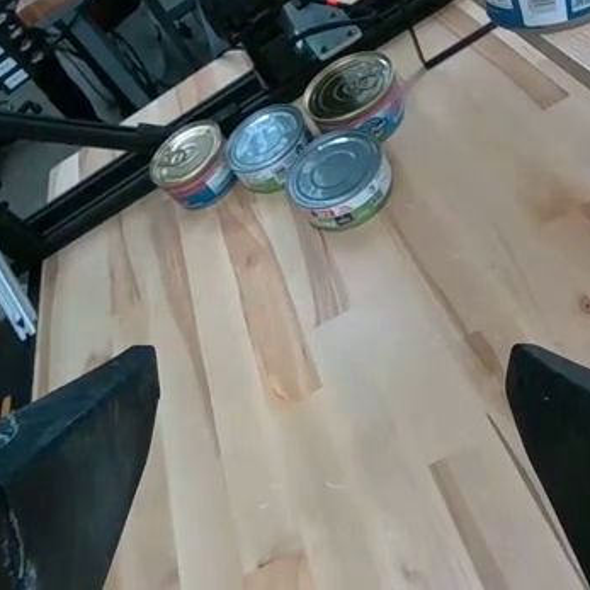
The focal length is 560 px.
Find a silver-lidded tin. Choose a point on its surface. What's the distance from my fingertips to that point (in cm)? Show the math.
Where the fingertips would meet: pixel (346, 376), depth ≈ 10.9 cm
Silver-lidded tin: pixel (267, 141), depth ≈ 51.5 cm
Ahead = object depth − fingertip depth = 51.5 − 10.9 = 40.6 cm
Right of the fingertips ≈ -3.4 cm
Down from the fingertips ≈ -14.8 cm
Total distance = √(ahead² + right² + down²) = √(40.6² + (-3.4)² + (-14.8)²) = 43.3 cm
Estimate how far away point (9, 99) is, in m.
1.66
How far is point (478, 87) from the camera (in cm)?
47.5
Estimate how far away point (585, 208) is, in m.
0.36
